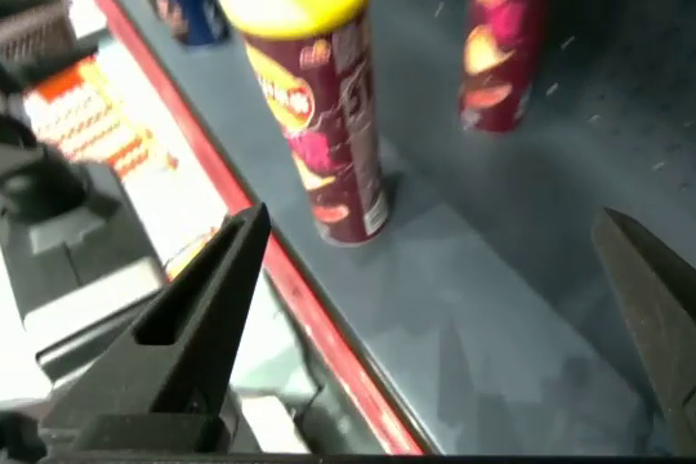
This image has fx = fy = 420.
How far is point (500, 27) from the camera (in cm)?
32.8
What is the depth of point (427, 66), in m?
0.483
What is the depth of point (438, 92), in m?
0.463
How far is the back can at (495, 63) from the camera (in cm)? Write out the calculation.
Physical span ≈ 6.4 cm
Edge pixels: (463, 60), (535, 68)
Span in the image = sqrt((535 - 463)^2 + (68 - 60)^2) = 72 px
Distance from the camera = focal length * physical span / span in the image = 420 * 6.4 / 72 = 37.3 cm
